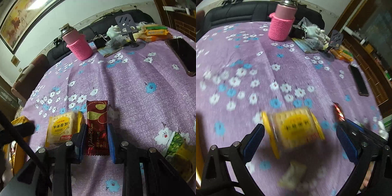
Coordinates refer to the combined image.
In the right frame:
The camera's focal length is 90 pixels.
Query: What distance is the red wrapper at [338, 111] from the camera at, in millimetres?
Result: roughly 188 millimetres
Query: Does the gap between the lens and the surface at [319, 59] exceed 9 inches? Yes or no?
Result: yes
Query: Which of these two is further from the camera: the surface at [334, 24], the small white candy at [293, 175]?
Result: the surface at [334, 24]
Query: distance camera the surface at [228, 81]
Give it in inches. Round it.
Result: roughly 6 inches
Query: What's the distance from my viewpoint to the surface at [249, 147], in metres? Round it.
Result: roughly 0.07 metres
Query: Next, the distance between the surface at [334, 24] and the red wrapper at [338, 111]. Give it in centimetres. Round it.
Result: roughly 169 centimetres
